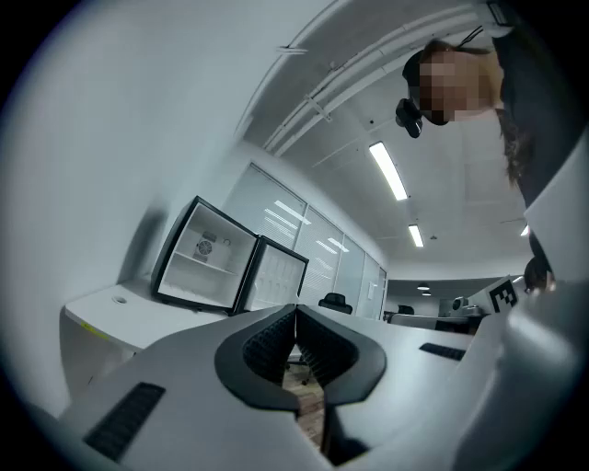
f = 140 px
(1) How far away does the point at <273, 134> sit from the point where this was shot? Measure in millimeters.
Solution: About 1637 mm
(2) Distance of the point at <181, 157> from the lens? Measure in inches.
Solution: About 19.8 in
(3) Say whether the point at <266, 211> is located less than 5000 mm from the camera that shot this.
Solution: Yes
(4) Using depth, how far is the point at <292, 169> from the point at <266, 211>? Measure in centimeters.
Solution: About 90.5 cm
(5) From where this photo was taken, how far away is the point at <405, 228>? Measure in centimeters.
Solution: About 357.5 cm
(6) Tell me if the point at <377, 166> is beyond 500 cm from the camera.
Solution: No
